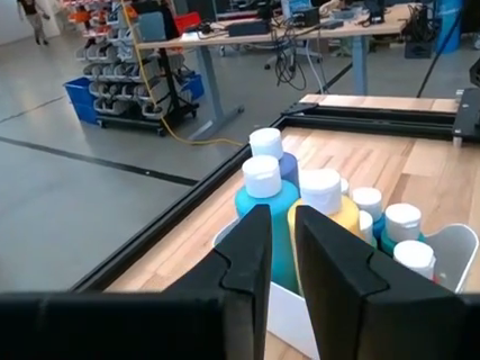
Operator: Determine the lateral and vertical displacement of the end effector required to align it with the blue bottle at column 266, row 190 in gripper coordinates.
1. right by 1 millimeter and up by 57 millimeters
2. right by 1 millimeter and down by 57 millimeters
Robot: 2
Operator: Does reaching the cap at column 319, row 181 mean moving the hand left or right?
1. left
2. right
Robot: 2
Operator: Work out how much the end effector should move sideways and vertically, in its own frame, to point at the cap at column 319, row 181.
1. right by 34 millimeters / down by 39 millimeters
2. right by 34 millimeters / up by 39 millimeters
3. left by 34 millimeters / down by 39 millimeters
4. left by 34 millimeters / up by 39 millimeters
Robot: 1
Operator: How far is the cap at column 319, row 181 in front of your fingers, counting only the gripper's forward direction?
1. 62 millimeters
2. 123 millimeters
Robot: 2
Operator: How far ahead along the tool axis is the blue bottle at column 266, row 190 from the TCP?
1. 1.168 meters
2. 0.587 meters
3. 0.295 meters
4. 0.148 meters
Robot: 4
